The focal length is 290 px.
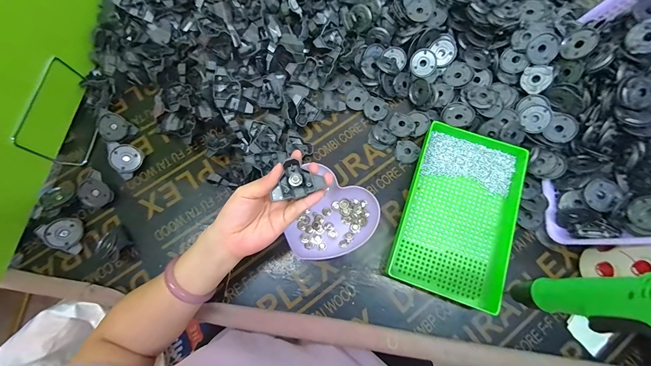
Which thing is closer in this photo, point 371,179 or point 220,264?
point 220,264

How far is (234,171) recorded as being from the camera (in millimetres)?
449

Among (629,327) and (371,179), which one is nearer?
(629,327)

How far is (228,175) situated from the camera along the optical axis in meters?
0.450

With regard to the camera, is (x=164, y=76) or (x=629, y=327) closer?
(x=629, y=327)

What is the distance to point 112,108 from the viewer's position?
0.485 metres

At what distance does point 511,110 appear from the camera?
1.473 ft

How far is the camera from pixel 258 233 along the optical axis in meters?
0.320

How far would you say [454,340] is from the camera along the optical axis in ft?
1.283

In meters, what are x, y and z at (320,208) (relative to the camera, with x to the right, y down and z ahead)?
(-0.007, 0.040, 0.440)

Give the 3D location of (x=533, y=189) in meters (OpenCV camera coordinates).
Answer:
(0.319, 0.011, 0.438)

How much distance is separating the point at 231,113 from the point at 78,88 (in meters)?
0.252

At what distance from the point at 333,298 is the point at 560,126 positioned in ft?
1.391

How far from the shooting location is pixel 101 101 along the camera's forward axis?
0.473m

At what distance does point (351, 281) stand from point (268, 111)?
0.308 meters

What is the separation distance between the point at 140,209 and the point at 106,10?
34.5 cm

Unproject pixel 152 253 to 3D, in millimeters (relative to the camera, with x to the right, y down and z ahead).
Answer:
(-257, 105, 424)

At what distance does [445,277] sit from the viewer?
405mm

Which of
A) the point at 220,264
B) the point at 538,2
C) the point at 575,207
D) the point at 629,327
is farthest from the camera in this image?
the point at 538,2

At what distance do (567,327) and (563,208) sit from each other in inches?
6.41

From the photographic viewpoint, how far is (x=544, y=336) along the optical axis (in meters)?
0.391

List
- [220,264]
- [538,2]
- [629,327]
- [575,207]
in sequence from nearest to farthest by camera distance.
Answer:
1. [629,327]
2. [220,264]
3. [575,207]
4. [538,2]

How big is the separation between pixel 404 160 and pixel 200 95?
0.345 m
